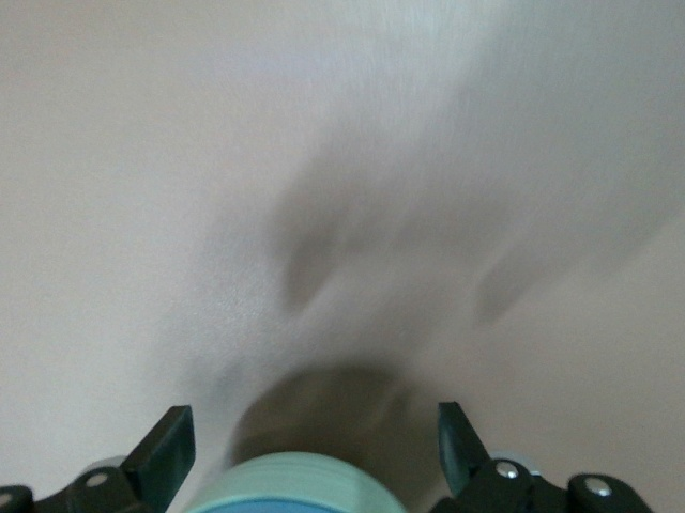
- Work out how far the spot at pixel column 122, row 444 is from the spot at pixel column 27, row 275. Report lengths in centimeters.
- 10.5 centimeters
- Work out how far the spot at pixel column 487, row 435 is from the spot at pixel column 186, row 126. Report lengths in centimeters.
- 20.6 centimeters
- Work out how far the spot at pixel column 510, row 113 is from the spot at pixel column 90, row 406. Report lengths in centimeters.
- 25.7 centimeters
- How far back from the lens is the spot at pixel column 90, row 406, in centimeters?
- 22.6 centimeters
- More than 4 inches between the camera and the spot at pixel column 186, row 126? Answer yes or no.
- yes
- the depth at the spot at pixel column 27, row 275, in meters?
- 0.207 meters
